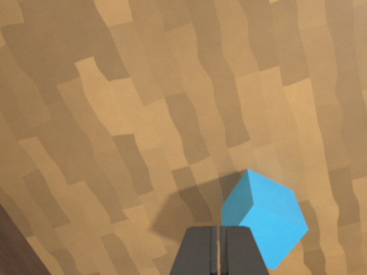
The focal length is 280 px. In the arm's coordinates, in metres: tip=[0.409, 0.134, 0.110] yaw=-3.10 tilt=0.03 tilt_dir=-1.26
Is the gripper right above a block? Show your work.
Block: at (265, 215)
Where the gripper would land: (217, 98)
Gap right in the picture ≈ 0.034 m
Gap up in the picture ≈ -0.073 m
Picture right, in the arm's axes = (cos(yaw), sin(yaw)) = (cos(-3.10), sin(-3.10)) = (-0.999, -0.042)
Picture up, in the arm's axes = (-sin(yaw), cos(yaw)) = (0.042, -0.999)
Move = gap right × picture right + gap up × picture up = 0.034 × (-0.999, -0.042) + (-0.073) × (0.042, -0.999) = (-0.037, 0.071) m
Goal = tip + move = (0.409, 0.134) + (-0.037, 0.071) = (0.372, 0.205) m
Distance to move = √((-0.037)² + 0.071²) = 0.080 m
Lined up (within 0.02 m)? 0.080 ≥ 0.02, so no
